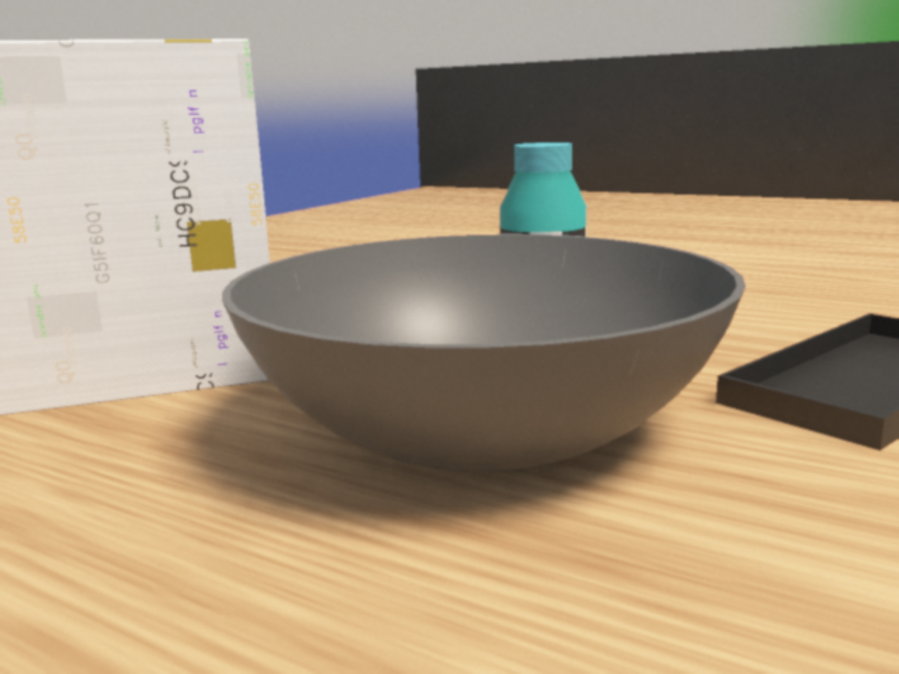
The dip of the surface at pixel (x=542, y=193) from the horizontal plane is 63°.
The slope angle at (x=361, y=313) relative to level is 54°.
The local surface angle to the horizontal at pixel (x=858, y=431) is 90°.
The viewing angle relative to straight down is 74°.
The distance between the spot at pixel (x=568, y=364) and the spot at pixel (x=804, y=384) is 18.5 centimetres.
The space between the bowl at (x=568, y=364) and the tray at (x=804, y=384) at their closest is 2.7 centimetres.
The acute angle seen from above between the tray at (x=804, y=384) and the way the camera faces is 50°.
